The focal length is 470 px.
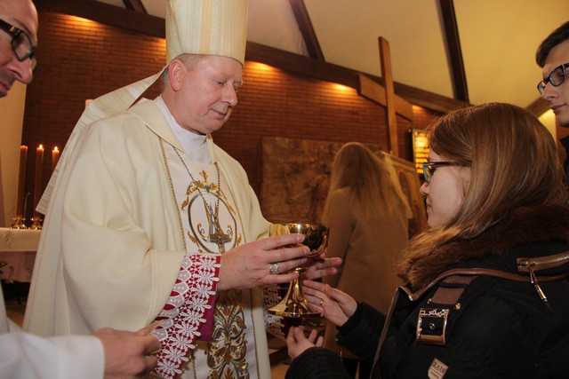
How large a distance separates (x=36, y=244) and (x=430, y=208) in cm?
307

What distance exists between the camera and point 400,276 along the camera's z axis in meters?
3.19

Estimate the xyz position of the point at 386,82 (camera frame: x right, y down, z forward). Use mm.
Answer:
(1236, -1306, 5754)

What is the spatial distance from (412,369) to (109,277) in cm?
90

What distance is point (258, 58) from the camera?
989cm

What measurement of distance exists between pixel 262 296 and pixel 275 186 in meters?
7.36

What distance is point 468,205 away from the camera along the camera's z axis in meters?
1.34

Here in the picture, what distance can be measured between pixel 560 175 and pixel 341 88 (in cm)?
949

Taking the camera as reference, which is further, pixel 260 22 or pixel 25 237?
pixel 260 22

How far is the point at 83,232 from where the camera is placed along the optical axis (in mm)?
1481

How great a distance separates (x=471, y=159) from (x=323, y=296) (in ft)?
2.95

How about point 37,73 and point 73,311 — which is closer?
point 73,311

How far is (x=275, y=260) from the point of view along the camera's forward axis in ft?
5.00

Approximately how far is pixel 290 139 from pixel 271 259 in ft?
27.5

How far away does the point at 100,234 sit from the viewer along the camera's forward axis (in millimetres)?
1478

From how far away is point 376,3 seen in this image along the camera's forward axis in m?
8.87

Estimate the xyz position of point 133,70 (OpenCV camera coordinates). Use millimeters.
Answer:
(-2857, -2259, 8984)

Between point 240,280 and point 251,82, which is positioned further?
point 251,82

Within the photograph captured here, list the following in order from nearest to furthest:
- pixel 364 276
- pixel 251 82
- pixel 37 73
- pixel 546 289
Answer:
pixel 546 289
pixel 364 276
pixel 37 73
pixel 251 82

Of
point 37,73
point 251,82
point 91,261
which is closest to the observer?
point 91,261

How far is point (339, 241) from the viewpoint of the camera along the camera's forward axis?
11.0 feet

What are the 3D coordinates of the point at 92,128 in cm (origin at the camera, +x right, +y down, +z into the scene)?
(-73, -23, 181)

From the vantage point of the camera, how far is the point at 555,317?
3.75 ft
